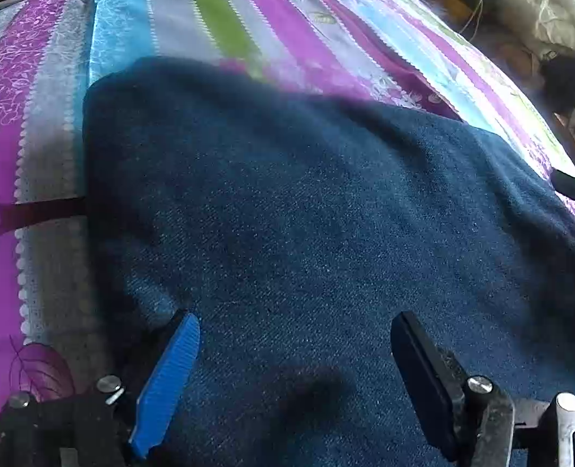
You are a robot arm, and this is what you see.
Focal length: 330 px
- more remote of the surface at 405,206 and the surface at 162,387: The surface at 405,206
- the surface at 179,212 depth from viewpoint: 0.138 m
- point-to-point distance the surface at 551,276–the surface at 405,206: 0.132 m
- estimated 3D distance, the surface at 484,78 to the surface at 162,387: 0.639 m
- the surface at 484,78 depth from viewpoint: 0.475 m
